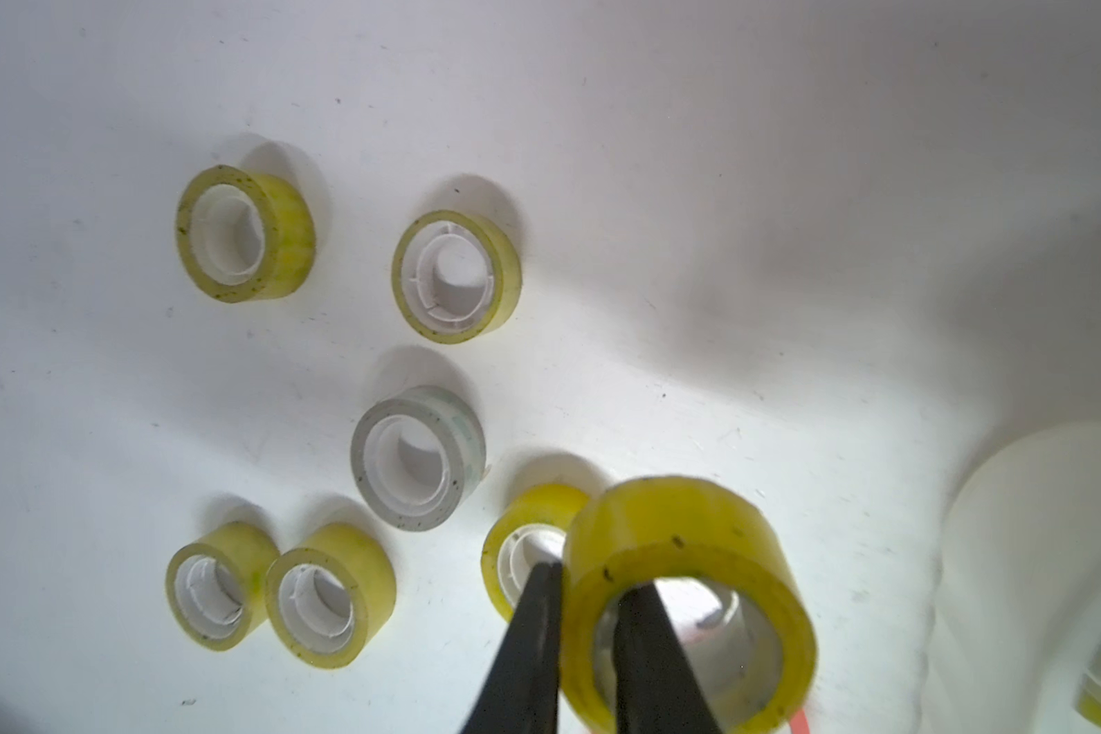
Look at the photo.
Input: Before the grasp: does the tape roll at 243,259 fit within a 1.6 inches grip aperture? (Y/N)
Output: N
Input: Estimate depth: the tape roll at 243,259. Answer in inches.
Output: 7.5 inches
